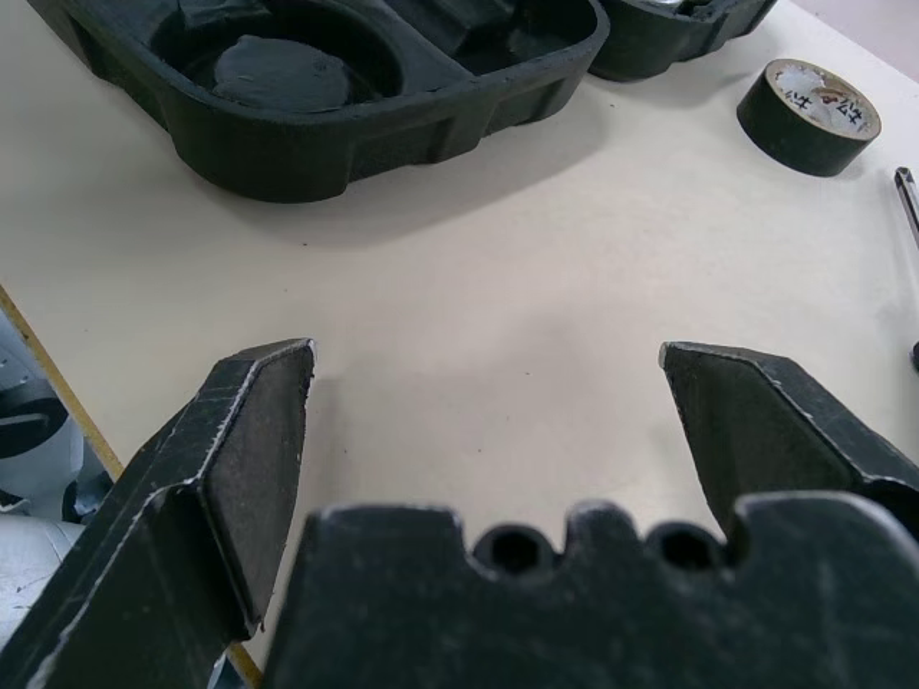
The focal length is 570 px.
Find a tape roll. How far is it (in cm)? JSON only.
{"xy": [809, 116], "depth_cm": 21.1}
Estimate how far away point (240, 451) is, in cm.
6.6
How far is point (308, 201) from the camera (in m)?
0.141
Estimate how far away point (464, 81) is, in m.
0.143
